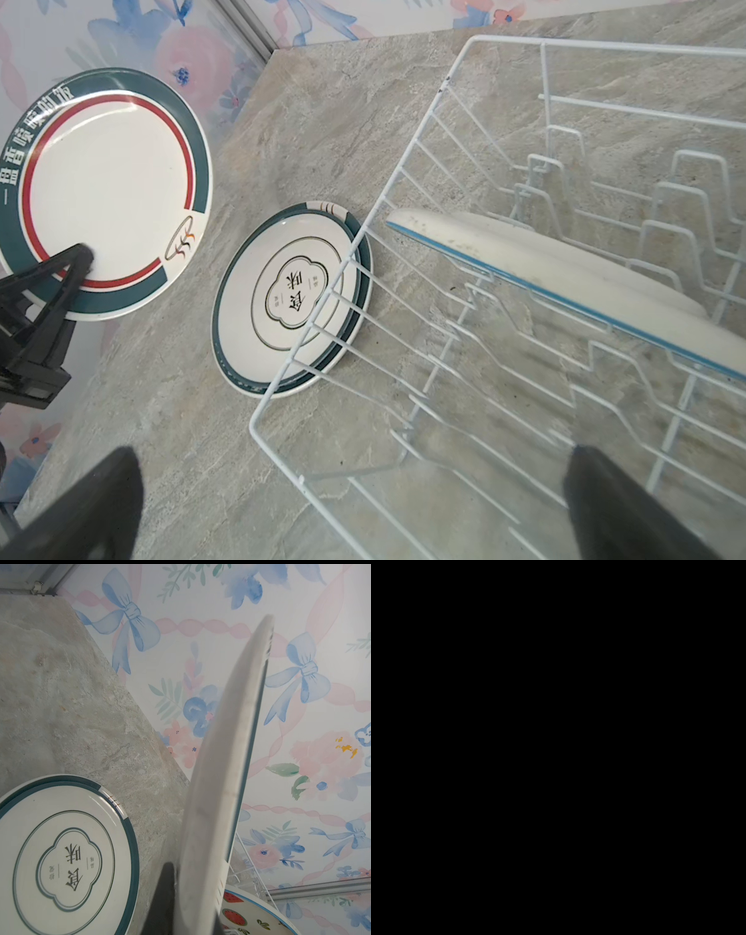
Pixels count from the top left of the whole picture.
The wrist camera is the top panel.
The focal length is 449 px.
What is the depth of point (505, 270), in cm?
17.6
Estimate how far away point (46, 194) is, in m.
0.364
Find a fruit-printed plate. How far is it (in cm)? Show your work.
Location: (580, 287)
Edge pixels: (583, 314), (606, 260)
Size in the image = √((606 - 583)² + (314 - 260)²) = 59 px
True size ≈ 2.3 cm
Distance from the camera = focal length · true size / size in the image = 449 · 2.3 / 59 = 17.5 cm
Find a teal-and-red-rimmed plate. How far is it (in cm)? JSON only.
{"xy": [109, 190], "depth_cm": 37.1}
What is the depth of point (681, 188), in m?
0.339
